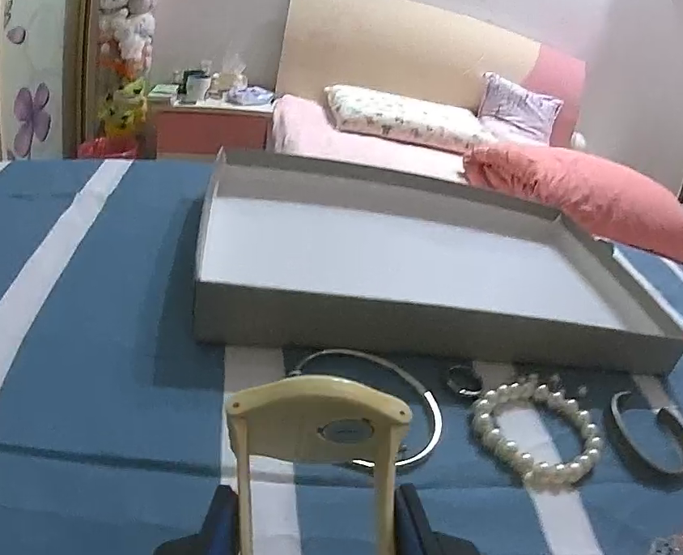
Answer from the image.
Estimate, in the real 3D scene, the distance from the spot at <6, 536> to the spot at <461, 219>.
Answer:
402mm.
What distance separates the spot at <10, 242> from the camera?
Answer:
279mm.
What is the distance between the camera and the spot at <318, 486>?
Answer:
174mm.
